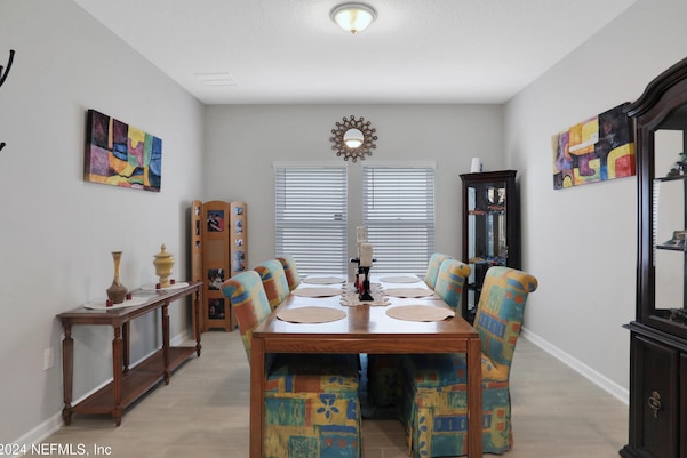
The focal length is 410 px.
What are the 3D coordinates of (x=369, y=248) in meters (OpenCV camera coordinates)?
(0.16, 0.12, 2.49)

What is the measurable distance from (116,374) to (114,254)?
0.76 metres

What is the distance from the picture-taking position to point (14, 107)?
2165 mm

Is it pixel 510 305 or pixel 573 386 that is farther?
pixel 573 386

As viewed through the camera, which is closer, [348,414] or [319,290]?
[348,414]

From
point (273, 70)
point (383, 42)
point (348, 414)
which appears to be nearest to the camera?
point (348, 414)

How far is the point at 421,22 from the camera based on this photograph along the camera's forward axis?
2884mm

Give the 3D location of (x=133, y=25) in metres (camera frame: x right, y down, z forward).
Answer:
(-1.51, -1.47, 2.96)

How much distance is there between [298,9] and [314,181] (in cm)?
242

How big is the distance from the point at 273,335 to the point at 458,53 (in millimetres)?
2817

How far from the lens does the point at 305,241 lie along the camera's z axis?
502cm

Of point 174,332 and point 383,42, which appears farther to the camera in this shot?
point 174,332

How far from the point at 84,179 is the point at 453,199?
375cm

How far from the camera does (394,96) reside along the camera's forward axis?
4.58m

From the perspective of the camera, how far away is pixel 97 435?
7.75 ft

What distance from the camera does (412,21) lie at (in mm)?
2870

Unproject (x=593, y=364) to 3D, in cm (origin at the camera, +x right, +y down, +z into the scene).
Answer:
(192, 104, 310)

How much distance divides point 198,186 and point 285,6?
2632 millimetres

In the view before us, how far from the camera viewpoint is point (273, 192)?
16.3 ft

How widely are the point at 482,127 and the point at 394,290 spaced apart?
292cm

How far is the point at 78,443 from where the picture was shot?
229 centimetres

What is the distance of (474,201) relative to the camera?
4636mm

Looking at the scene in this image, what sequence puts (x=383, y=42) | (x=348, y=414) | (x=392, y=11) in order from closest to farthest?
(x=348, y=414), (x=392, y=11), (x=383, y=42)
